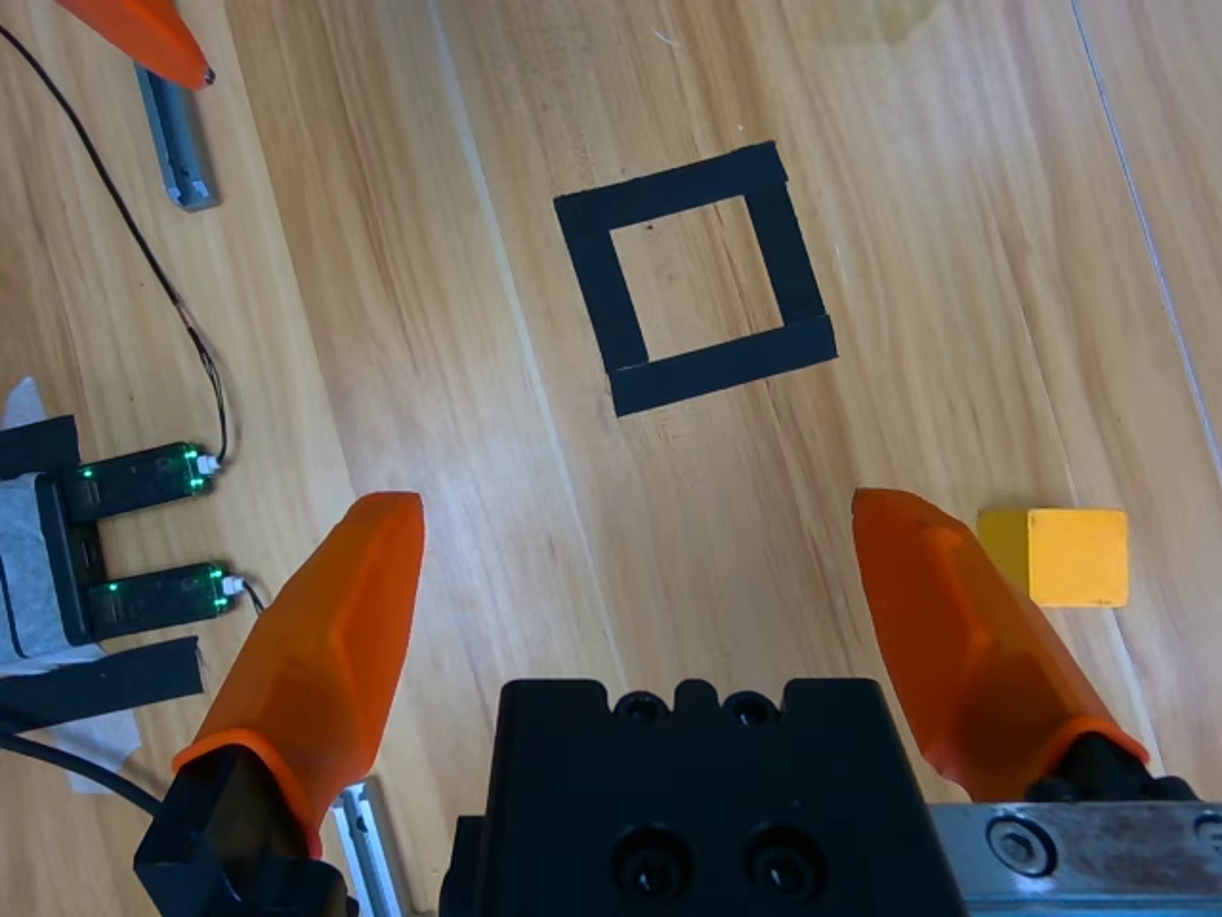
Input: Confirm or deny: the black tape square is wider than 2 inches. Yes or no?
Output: Yes
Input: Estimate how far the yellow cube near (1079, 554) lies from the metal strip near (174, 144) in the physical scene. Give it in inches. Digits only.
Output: 16.1
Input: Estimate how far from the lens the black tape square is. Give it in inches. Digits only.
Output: 13.0
